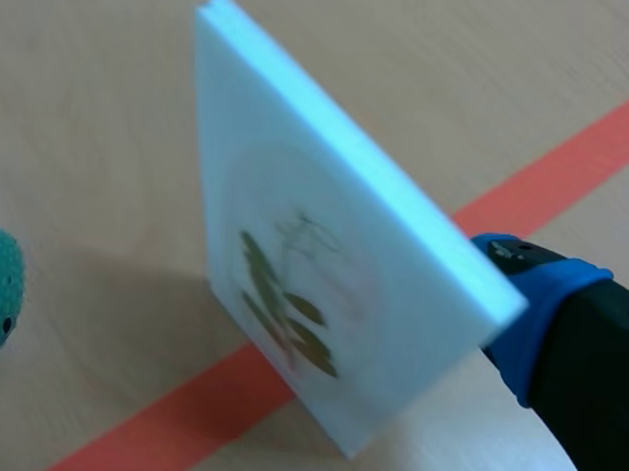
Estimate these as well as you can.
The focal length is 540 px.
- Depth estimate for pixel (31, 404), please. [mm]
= 142
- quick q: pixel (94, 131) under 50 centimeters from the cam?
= Yes.
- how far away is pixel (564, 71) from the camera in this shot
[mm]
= 227
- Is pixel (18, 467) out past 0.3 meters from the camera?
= No.
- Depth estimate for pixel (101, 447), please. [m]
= 0.139
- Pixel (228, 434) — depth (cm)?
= 14.4
